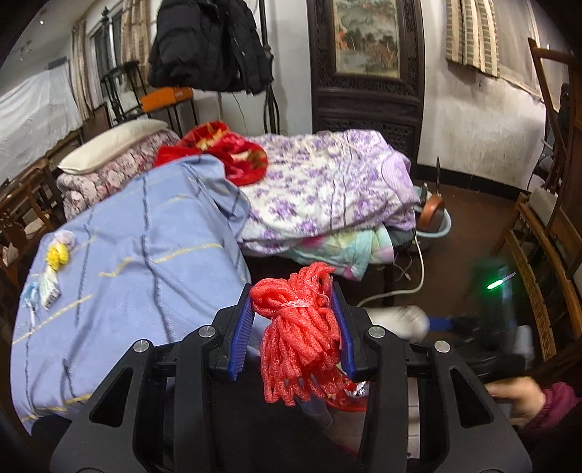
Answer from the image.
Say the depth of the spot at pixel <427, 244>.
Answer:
The spot at pixel <427, 244> lies at roughly 792 mm from the camera.
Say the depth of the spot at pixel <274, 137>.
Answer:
The spot at pixel <274, 137> lies at roughly 1015 mm from the camera.
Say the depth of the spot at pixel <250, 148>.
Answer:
The spot at pixel <250, 148> lies at roughly 927 mm from the camera.
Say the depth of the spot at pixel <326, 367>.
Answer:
The spot at pixel <326, 367> lies at roughly 91 mm from the camera.
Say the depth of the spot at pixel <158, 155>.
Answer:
The spot at pixel <158, 155> lies at roughly 1019 mm from the camera.
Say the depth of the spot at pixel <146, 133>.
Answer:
The spot at pixel <146, 133> lies at roughly 1050 mm from the camera.
